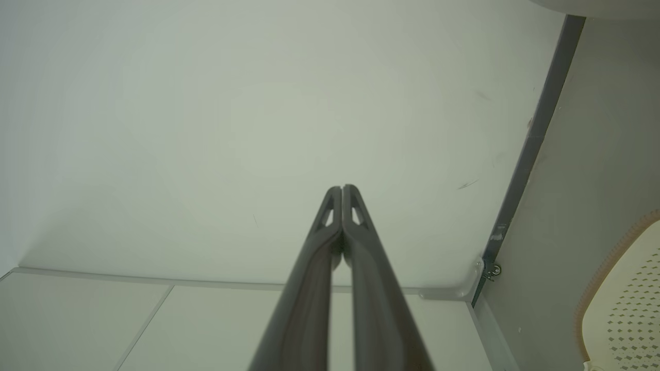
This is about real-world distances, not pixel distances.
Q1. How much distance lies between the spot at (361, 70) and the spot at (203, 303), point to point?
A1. 100.5 centimeters

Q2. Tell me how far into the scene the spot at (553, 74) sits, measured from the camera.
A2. 59.2 centimeters

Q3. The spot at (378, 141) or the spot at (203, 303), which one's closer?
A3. The spot at (378, 141)

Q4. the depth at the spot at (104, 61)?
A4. 61.4 centimeters

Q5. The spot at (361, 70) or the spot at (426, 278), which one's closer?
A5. The spot at (361, 70)

